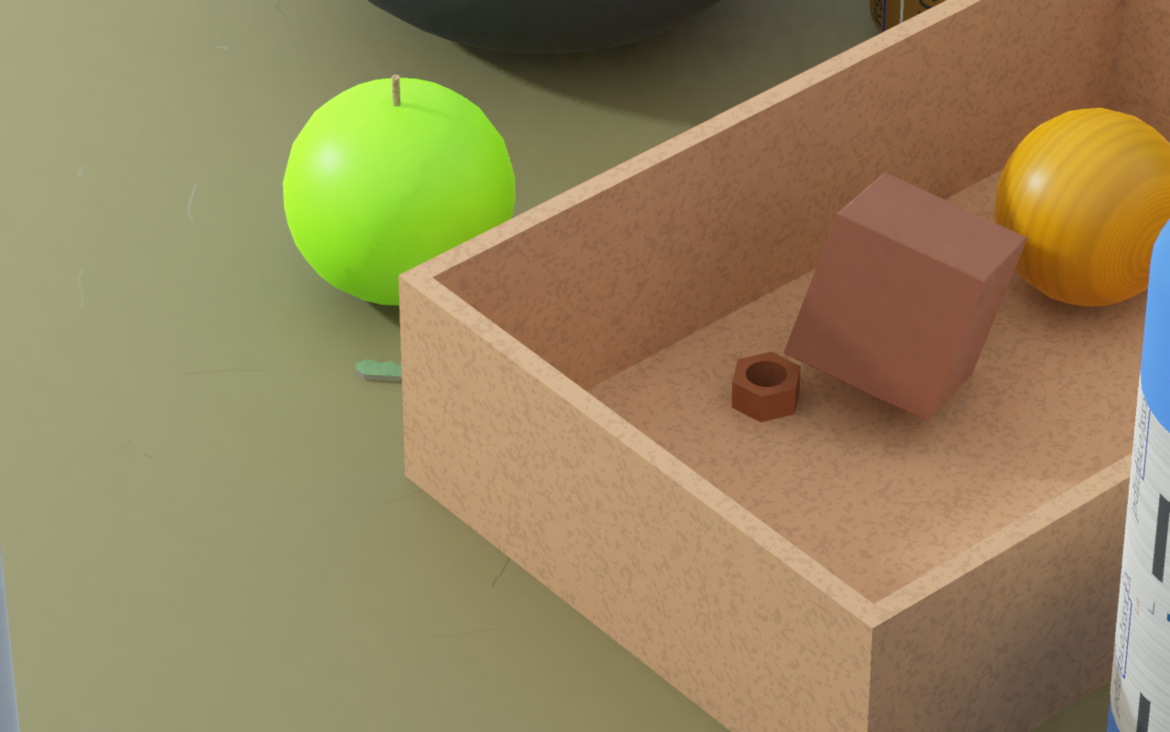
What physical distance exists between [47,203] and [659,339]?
212 mm

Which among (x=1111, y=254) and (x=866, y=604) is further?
(x=1111, y=254)

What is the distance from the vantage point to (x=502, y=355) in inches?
51.79

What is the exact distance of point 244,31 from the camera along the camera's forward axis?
157.3 centimetres

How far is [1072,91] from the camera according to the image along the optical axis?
1.511 meters

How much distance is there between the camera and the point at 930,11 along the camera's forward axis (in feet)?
4.752

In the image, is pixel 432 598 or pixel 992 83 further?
pixel 992 83

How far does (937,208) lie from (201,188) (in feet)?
0.826

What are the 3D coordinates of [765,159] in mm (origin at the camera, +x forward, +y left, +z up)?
(1420, -55, 63)

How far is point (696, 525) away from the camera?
127.1 centimetres

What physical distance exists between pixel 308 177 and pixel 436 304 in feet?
0.351

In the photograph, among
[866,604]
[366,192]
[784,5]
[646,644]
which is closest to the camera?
[866,604]

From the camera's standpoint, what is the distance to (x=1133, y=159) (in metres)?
1.413

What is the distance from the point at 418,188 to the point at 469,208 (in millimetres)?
18

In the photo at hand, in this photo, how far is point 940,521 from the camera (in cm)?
136.8

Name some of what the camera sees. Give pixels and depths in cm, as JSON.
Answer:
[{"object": "cube", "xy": [905, 296], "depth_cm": 137.0}]

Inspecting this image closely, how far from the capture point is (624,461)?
1287 millimetres

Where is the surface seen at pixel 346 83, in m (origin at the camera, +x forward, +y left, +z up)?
(1.549, 0.079, 0.094)
